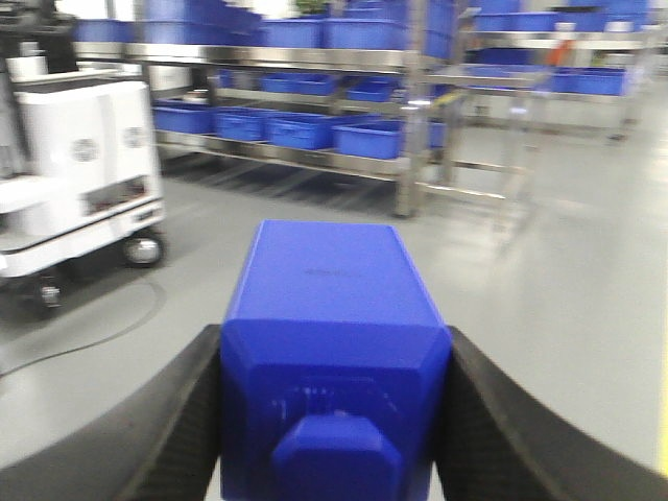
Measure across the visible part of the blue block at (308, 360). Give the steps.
Real span ≈ 4.8 cm
Edges: (221, 360), (448, 360)
Span in pixels = 448 − 221 = 227 px
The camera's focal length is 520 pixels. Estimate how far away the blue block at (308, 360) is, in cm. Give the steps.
Depth = focal length × real span / span in pixels = 520 × 4.8 / 227 = 11.0 cm
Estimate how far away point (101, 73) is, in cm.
233.6
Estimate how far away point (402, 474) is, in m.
0.101
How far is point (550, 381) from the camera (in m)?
1.645
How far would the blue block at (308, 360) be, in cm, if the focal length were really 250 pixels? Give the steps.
Depth = focal length × real span / span in pixels = 250 × 4.8 / 227 = 5.3 cm
